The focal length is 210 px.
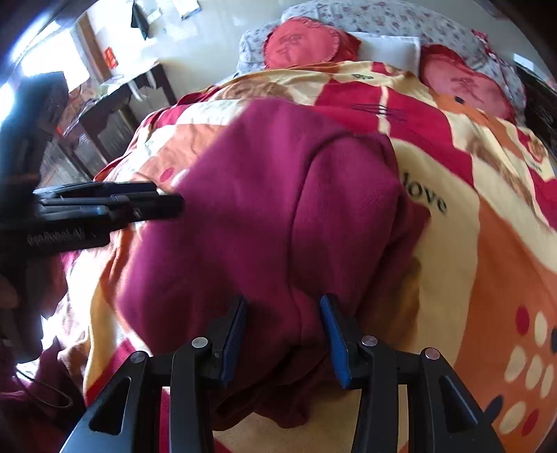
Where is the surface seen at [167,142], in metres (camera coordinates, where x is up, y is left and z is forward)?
(0.211, 0.226, 0.352)

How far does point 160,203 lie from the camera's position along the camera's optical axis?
0.400 ft

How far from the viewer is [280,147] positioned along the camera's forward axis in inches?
5.89

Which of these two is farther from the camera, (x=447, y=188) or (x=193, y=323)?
(x=447, y=188)

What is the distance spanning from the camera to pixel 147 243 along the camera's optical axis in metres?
0.145

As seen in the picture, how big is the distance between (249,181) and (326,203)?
61 millimetres

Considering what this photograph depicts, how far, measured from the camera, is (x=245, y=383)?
9.3 cm

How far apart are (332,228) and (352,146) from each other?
0.217 feet

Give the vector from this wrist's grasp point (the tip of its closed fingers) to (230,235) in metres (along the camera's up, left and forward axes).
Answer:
(0.044, 0.032, 0.005)

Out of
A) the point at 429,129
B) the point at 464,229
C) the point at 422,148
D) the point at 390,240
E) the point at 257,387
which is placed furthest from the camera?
the point at 429,129

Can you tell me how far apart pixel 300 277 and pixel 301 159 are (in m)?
0.077

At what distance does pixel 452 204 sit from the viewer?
0.160 metres

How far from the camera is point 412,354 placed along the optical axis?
0.067 meters

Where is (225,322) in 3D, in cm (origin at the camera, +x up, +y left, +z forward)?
(-3.2, 2.3, 8.6)

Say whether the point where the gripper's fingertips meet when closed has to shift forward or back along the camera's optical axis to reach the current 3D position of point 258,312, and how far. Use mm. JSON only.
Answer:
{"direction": "back", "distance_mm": 22}

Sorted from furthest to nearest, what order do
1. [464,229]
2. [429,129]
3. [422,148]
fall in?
1. [429,129]
2. [422,148]
3. [464,229]

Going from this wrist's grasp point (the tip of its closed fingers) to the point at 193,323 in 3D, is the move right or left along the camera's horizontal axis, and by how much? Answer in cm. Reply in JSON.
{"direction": "left", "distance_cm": 5.3}

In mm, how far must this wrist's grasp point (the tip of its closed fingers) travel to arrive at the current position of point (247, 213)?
63

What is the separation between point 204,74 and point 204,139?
144.8 cm

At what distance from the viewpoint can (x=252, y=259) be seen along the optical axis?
124 millimetres

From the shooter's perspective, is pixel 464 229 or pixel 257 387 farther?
pixel 464 229

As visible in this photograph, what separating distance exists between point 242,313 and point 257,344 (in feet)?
0.058

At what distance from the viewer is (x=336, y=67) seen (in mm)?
372

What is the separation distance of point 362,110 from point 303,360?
404mm

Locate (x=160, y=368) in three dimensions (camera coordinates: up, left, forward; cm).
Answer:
(-4.6, 4.5, 6.2)

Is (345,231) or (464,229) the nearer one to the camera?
(345,231)

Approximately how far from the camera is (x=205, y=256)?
13.1cm
